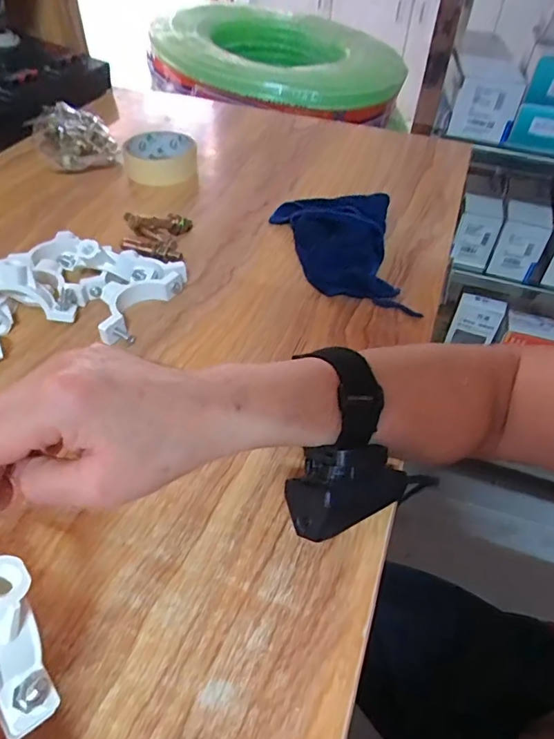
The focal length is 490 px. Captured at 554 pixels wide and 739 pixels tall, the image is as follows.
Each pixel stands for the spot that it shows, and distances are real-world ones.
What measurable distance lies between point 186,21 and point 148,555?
1.177 m

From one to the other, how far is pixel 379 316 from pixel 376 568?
0.224 metres

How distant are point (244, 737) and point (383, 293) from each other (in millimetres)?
338

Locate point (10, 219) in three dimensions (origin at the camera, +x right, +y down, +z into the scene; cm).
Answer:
(-27.4, -15.4, 50.9)

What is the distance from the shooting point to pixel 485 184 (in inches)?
35.43

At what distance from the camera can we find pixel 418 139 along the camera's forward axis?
71.0cm

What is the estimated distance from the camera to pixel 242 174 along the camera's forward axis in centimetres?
63.3

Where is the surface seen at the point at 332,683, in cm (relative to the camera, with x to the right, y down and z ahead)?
(2.6, 15.0, 23.5)

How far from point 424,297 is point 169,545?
1.009ft

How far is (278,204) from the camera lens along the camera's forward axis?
56.1 cm

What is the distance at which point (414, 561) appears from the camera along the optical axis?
115.1 cm

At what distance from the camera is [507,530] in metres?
1.096

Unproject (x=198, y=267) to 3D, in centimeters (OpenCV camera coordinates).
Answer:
(-7.5, -9.7, 47.0)

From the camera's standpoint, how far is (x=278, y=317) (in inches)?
16.73

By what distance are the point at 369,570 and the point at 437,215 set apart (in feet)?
1.389

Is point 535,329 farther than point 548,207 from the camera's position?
Yes

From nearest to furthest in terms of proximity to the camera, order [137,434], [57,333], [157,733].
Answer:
[137,434], [157,733], [57,333]

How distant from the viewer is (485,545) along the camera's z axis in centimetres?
111.2

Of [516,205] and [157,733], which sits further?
[516,205]

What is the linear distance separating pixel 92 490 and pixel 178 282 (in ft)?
0.870

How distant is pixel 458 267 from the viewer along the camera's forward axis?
0.880 meters

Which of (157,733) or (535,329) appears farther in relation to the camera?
(535,329)

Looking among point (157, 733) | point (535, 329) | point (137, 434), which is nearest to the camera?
point (137, 434)
